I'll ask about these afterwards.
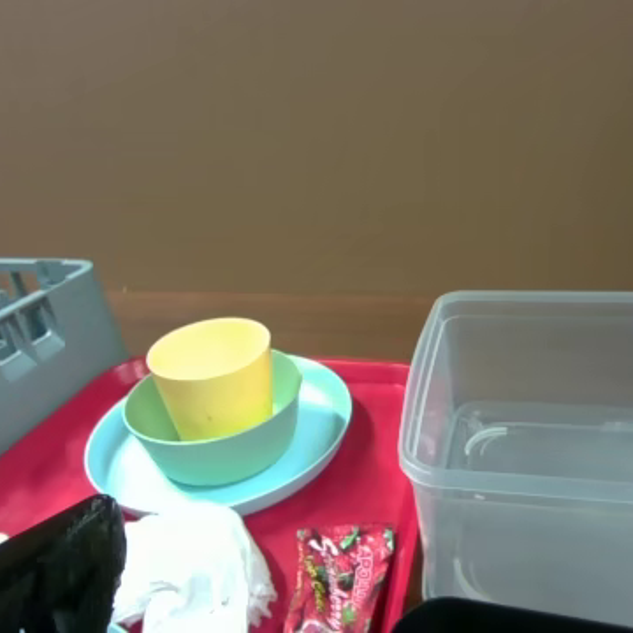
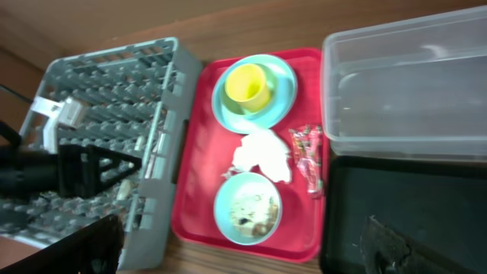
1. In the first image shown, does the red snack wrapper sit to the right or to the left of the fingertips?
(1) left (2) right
(1) left
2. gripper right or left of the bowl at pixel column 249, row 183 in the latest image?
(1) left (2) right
(1) left
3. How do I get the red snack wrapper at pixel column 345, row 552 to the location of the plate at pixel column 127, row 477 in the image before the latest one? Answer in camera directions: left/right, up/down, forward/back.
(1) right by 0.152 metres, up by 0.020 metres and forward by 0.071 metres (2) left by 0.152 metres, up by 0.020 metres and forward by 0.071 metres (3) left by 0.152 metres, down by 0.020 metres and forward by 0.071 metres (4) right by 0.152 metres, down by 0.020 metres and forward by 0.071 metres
(2) left by 0.152 metres, up by 0.020 metres and forward by 0.071 metres
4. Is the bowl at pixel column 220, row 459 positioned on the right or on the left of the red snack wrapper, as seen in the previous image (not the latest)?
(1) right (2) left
(2) left
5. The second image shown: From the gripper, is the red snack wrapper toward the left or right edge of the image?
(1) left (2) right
(2) right
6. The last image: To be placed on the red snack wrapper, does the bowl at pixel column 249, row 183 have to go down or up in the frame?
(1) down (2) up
(2) up
